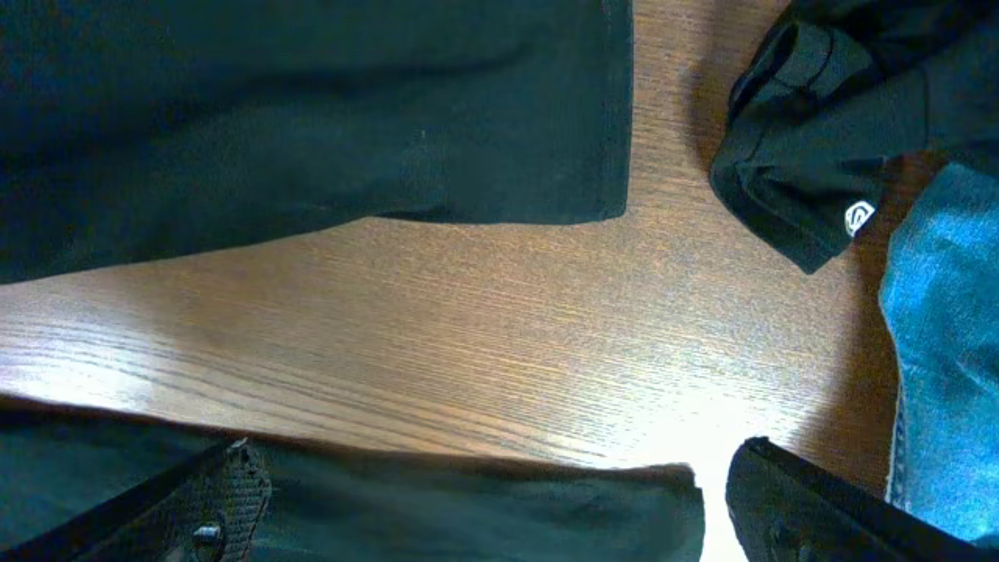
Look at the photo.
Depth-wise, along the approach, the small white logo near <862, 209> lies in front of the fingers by 16 cm.
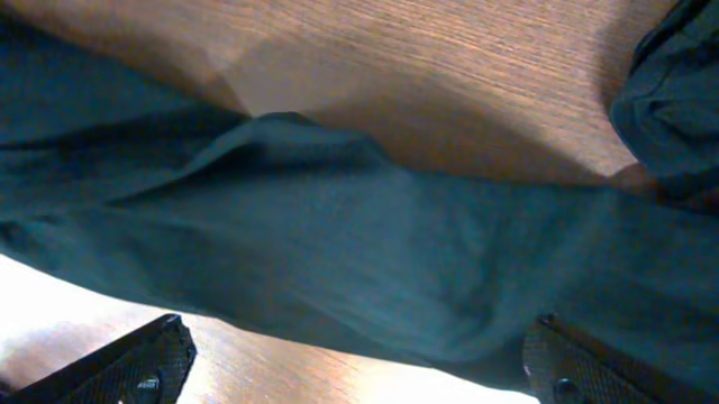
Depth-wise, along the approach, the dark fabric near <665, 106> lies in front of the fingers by 15 cm.
